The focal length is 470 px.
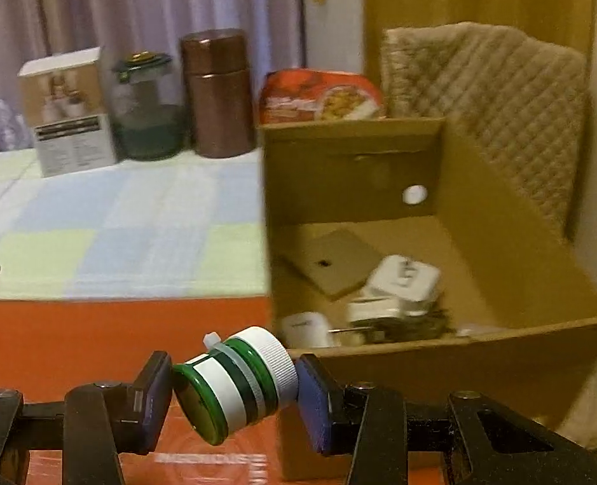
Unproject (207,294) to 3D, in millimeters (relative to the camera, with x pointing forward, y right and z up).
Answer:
(471, -91, -52)

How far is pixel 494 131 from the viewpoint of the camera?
0.800 metres

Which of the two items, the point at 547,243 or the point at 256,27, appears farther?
the point at 256,27

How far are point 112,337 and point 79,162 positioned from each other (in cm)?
40.6

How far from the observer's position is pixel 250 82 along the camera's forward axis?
71.4 centimetres

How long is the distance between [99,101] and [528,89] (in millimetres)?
733

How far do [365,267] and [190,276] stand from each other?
183 millimetres

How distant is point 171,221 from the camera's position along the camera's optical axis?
0.586 meters

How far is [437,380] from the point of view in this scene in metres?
0.244

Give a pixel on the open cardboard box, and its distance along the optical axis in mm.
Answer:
(522, 218), 366 mm

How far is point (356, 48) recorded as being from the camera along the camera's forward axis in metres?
0.812

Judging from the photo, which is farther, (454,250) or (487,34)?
(487,34)

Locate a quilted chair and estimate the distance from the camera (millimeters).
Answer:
(490, 97), 772 millimeters

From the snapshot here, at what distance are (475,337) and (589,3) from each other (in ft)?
2.901

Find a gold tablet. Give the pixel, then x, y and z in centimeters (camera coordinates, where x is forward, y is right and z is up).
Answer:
(331, 262), at (49.1, 3.4, -2.1)

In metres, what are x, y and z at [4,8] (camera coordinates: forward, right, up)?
(1.294, -0.998, 0.841)

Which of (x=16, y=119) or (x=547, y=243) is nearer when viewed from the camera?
(x=547, y=243)

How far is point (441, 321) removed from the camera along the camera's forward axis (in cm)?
41.0

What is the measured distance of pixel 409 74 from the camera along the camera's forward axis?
2.424 feet

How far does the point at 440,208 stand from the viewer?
563 mm
